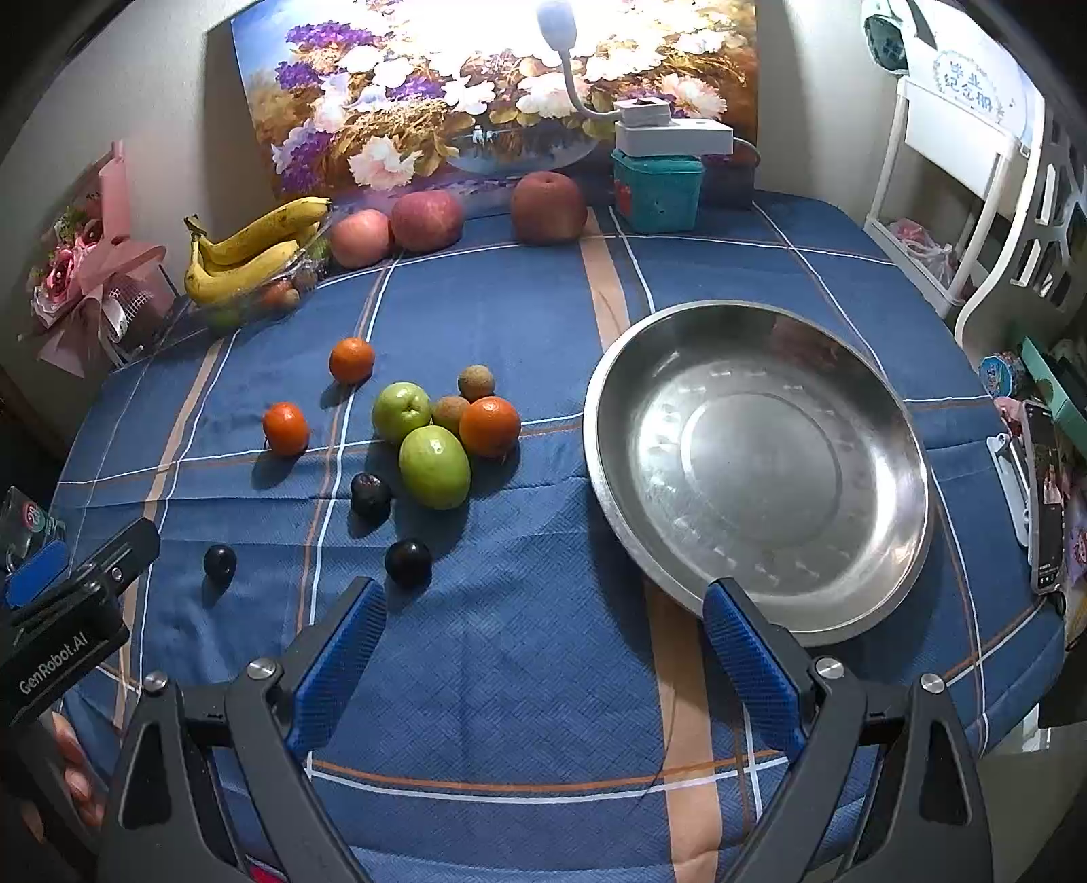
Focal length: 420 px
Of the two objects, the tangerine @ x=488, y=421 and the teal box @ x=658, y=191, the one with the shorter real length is the tangerine.
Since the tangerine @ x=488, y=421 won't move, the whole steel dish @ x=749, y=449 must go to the left in the image to meet it.
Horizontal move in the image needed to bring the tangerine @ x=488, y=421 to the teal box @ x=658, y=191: right.
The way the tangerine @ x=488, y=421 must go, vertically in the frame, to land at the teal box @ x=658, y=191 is up.
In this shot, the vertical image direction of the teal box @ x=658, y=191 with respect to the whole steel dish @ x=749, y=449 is up.
